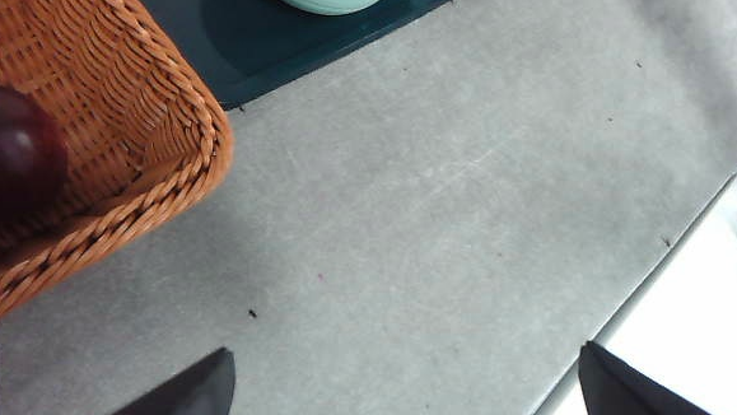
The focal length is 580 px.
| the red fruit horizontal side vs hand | left |
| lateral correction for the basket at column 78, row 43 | left |
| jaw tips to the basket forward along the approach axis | 20 centimeters |
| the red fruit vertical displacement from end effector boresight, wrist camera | 1 centimeter up |
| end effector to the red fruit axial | 13 centimeters |
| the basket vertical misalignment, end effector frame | 5 centimeters up |
